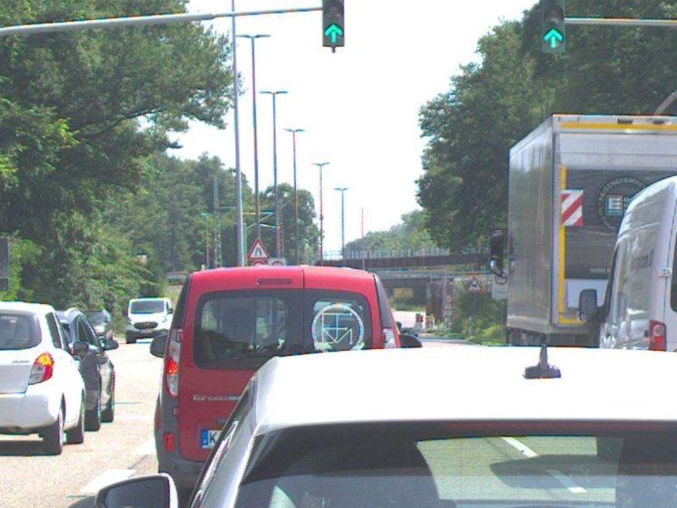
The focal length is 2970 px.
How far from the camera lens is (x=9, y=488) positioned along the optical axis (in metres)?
24.0

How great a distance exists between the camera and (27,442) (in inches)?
1240

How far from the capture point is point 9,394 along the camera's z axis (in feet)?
96.5

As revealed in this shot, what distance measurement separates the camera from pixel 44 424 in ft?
96.7

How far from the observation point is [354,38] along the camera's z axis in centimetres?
4658

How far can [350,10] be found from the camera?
46580 millimetres

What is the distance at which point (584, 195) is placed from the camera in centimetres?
3585

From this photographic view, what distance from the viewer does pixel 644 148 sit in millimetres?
36186
